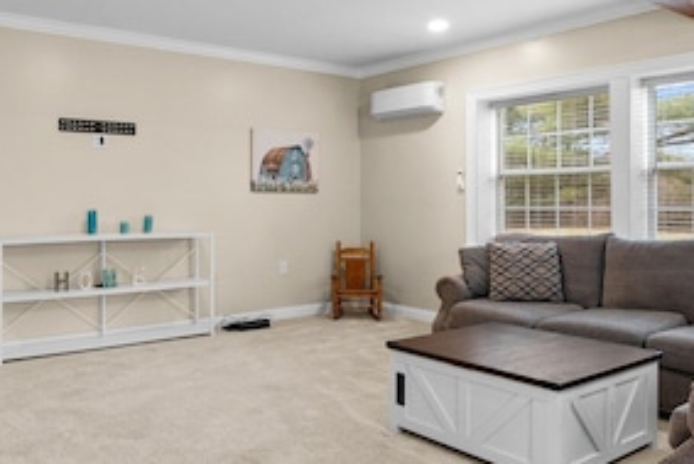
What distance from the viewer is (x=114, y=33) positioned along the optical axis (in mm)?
5139

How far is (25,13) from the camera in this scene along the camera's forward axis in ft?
15.1

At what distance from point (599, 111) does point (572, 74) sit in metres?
0.36

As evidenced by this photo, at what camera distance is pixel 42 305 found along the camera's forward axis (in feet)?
15.9

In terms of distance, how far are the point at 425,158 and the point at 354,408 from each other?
3.22m

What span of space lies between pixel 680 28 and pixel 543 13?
908 millimetres

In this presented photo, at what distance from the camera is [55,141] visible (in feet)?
16.1

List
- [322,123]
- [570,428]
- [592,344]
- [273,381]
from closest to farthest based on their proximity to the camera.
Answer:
1. [570,428]
2. [592,344]
3. [273,381]
4. [322,123]

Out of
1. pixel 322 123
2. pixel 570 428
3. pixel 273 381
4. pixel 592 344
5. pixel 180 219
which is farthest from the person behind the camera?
pixel 322 123

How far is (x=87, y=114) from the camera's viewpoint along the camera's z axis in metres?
5.06

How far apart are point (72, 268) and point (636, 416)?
12.8ft

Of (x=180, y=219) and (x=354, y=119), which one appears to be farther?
(x=354, y=119)

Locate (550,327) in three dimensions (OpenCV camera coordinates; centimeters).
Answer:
(117, 56, 421)

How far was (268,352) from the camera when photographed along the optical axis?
5003 mm

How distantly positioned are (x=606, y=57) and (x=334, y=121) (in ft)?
8.53

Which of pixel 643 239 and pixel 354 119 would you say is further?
pixel 354 119

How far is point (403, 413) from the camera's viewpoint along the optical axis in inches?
131

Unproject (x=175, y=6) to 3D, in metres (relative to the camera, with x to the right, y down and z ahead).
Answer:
(-1.24, -1.61, 4.59)

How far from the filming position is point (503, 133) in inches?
239

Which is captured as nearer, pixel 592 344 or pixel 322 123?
pixel 592 344

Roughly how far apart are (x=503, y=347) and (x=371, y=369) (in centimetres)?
143

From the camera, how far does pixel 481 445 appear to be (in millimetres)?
3006

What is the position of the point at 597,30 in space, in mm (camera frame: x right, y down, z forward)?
(1830, -1523, 5268)
